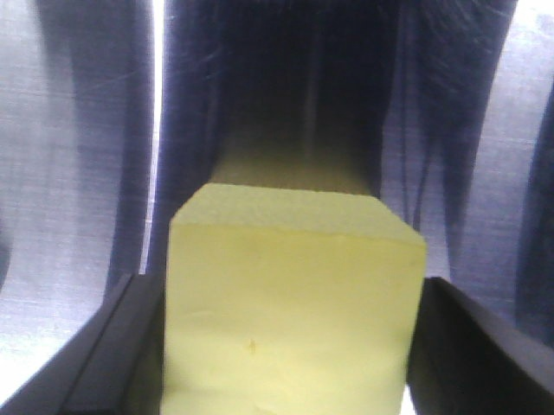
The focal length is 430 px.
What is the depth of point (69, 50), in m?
0.142
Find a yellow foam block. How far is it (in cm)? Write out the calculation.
Pixel: (295, 284)
Opposite edges: (167, 298), (415, 309)
Size in pixels = √((415 - 167)² + (309 - 298)²) = 248 px
Physical size ≈ 5.3 cm
Depth = focal length × physical size / size in pixels = 430 × 5.3 / 248 = 9.2 cm
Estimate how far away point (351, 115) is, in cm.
14.3
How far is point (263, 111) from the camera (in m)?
0.144
